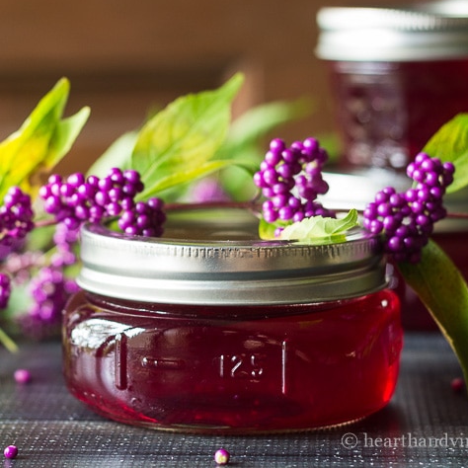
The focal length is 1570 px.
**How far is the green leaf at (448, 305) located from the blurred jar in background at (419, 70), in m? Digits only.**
0.143

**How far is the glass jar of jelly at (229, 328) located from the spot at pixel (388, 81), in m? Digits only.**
0.185

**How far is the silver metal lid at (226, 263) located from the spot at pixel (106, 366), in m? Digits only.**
0.046

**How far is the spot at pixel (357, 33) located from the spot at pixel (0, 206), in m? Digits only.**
0.176

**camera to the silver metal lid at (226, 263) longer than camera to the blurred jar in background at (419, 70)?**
No.

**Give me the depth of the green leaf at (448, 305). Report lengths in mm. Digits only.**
460

